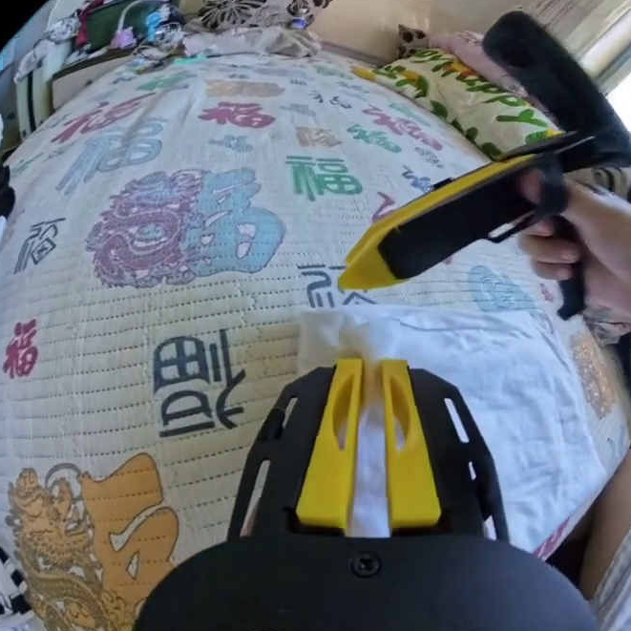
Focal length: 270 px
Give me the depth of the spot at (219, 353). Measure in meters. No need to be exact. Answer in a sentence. Looking through the camera, the spot at (219, 353) is about 0.19 m away.
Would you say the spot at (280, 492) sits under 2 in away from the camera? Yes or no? No.
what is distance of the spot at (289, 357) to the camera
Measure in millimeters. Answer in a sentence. Seen from the camera, the spot at (289, 357) lies at a depth of 199 mm.
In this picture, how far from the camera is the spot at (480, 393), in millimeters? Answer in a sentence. The spot at (480, 393) appears at a camera distance of 216 mm.
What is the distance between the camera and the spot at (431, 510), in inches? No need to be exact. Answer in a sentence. From where the picture was taken, the spot at (431, 510) is about 2 in away.
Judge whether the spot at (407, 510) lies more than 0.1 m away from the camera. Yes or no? No.
